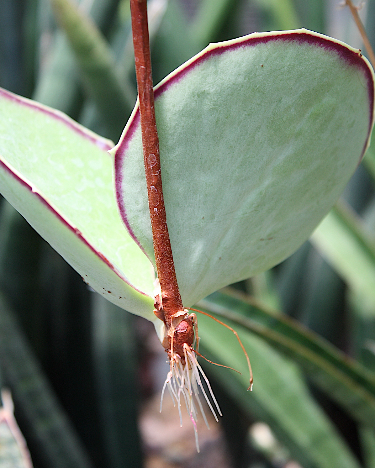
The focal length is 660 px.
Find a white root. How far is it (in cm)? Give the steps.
Location: (189, 388)
Edge pixels: (183, 345), (198, 451)
Span in pixels = sqrt((198 - 183)^2 + (451 - 345)^2) = 107 px
True span: about 2.5 cm
Distance from the camera = focal length * true span / span in pixels = 660 * 2.5 / 107 = 15.4 cm
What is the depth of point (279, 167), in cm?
14.7
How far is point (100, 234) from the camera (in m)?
0.15
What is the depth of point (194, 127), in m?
0.14
